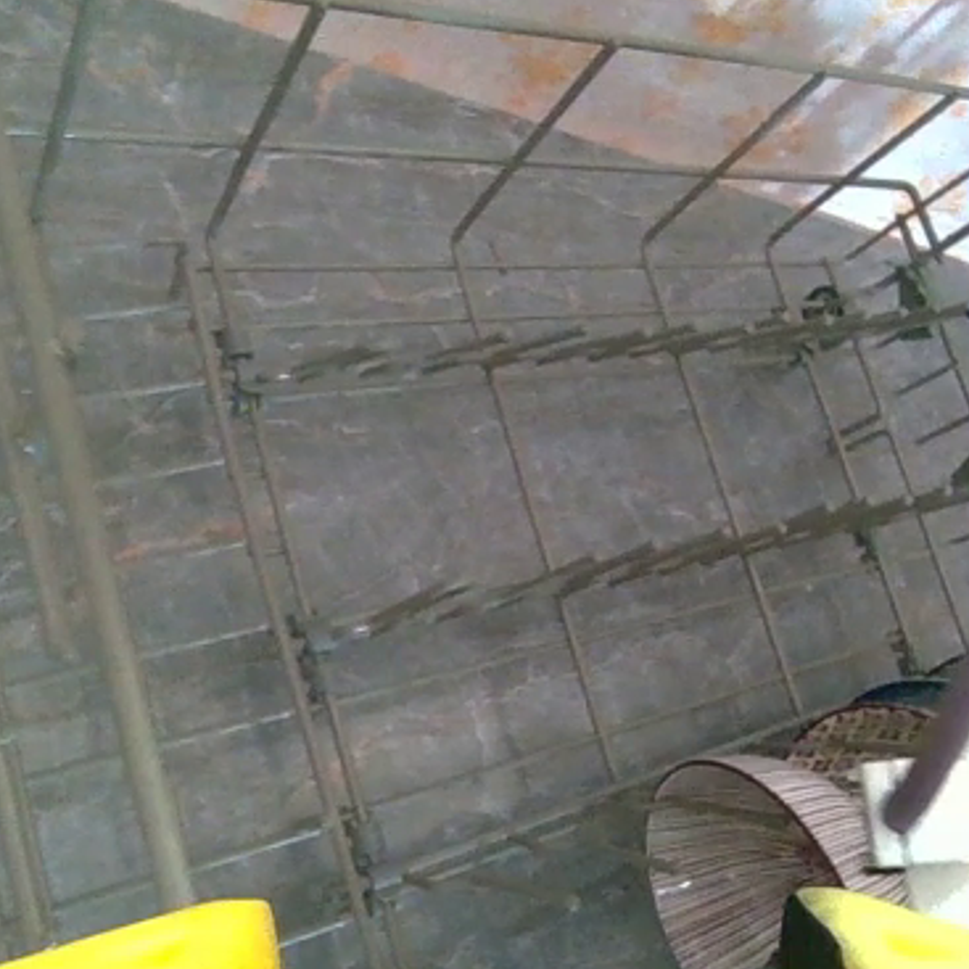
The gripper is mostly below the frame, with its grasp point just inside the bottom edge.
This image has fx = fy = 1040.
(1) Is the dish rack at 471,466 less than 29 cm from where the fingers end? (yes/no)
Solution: no
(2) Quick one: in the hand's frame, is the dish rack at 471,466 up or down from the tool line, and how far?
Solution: down by 9.3 cm
